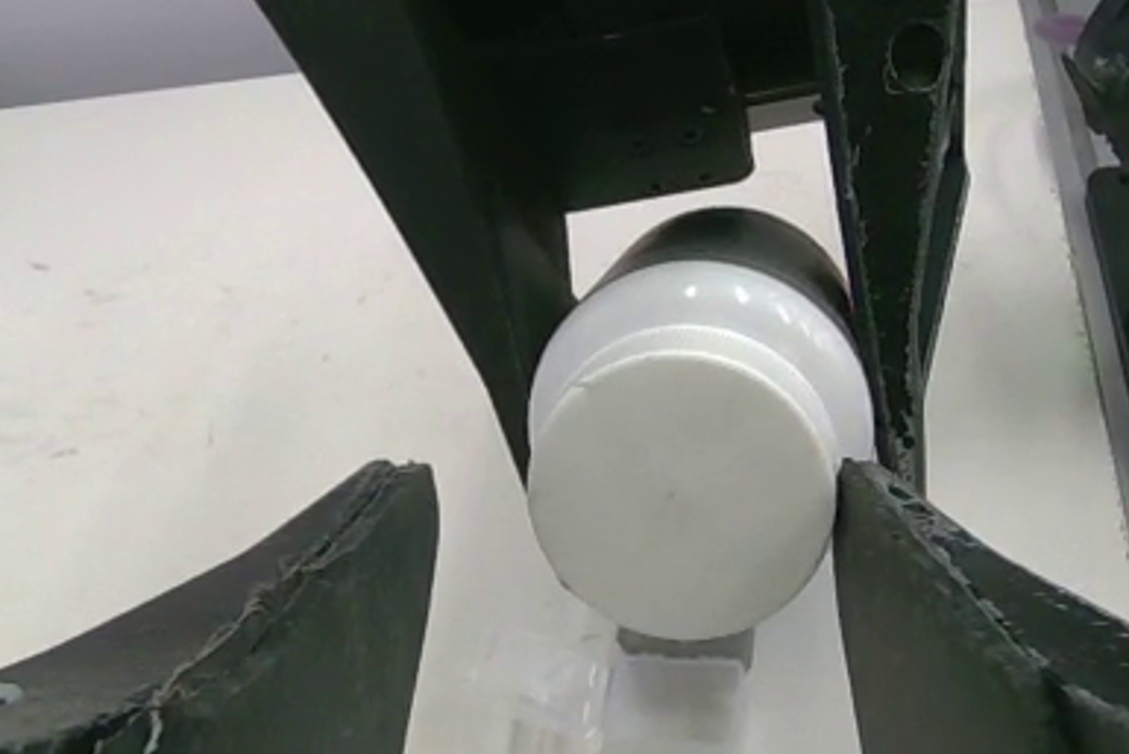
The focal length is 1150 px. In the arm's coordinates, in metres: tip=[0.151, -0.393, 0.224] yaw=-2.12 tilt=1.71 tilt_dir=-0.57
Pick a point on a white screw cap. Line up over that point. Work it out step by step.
White screw cap: at (678, 444)
Going straight down, the gripper lands at: (629, 491)
Error right in the image ≈ 0.009 m
Error up in the image ≈ -0.001 m
Image right, in the arm's axes = (cos(yaw), sin(yaw)) = (cos(-2.12), sin(-2.12)) = (-0.522, -0.853)
Image up, in the arm's axes = (-sin(yaw), cos(yaw)) = (0.853, -0.522)
Move = error right × image right + error up × image up = 0.009 × (-0.522, -0.853) + (-0.001) × (0.853, -0.522) = (-0.006, -0.007) m
Target = tip + move = (0.151, -0.393) + (-0.006, -0.007) = (0.145, -0.400) m
Length of the move = √((-0.006)² + (-0.007)²) = 0.009 m
Lined up already (within 0.02 m)? 0.009 < 0.02, so yes
